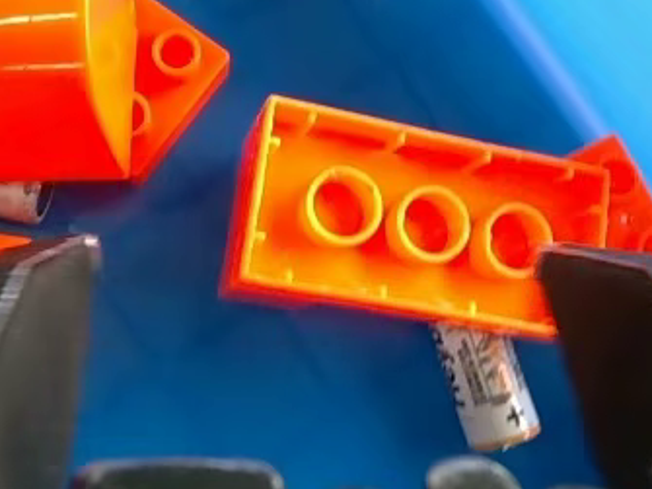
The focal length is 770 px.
<question>How far does the spot at pixel (253, 152) lie from the point of view of this shot? Use centimetres.</question>
<answer>Depth: 13.4 centimetres.</answer>
<question>the depth at the spot at pixel (86, 108)? Use centimetres.</question>
<answer>About 11.3 centimetres from the camera.</answer>
<question>From the camera, how far is the spot at pixel (394, 18)? Use centimetres.</question>
<answer>Estimated at 16.6 centimetres.</answer>
<question>Does the gap between the lens and the spot at pixel (308, 388) exceed 20 centimetres? True or false?</question>
<answer>False</answer>
